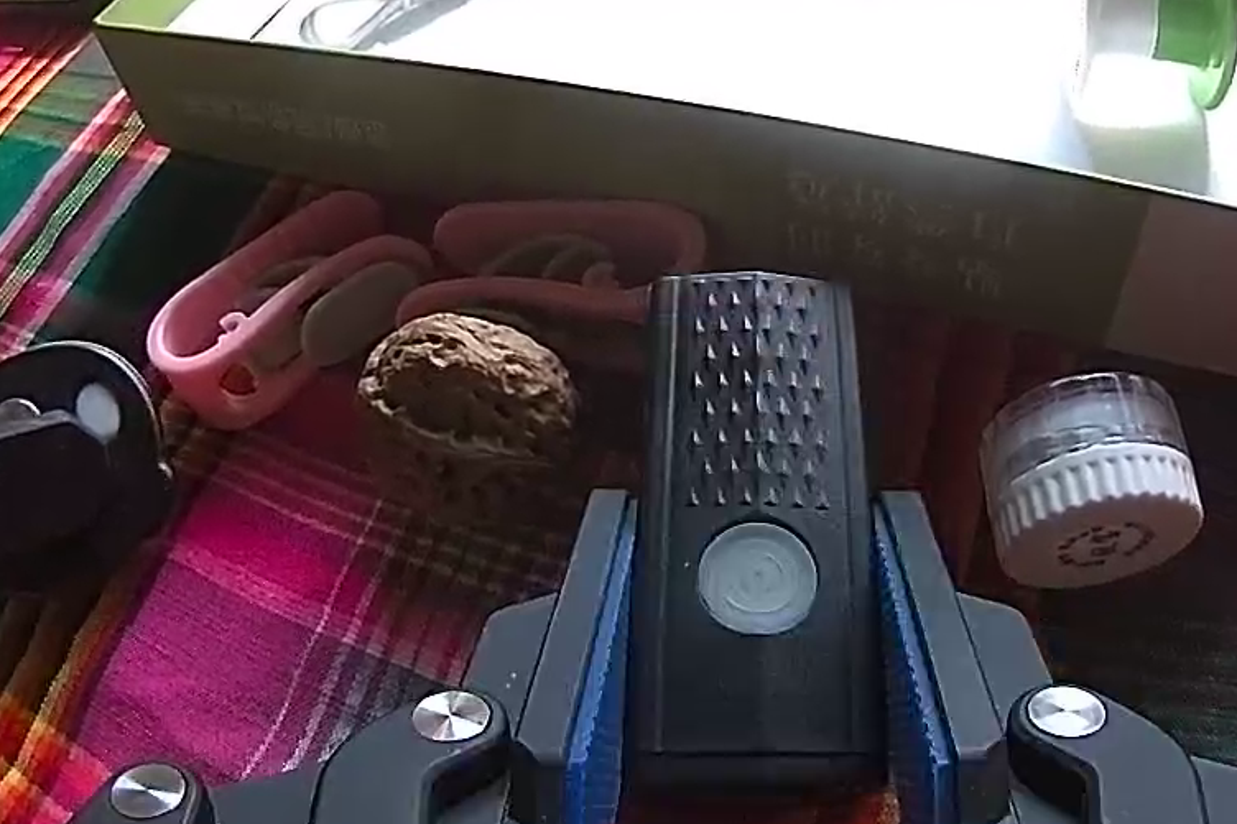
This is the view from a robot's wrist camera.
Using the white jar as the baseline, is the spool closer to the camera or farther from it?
Farther
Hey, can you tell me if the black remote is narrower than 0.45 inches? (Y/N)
N
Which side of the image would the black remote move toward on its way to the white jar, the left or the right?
Right
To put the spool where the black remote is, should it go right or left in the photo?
Left
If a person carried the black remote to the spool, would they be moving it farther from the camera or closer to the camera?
Farther
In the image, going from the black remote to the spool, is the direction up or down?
Up
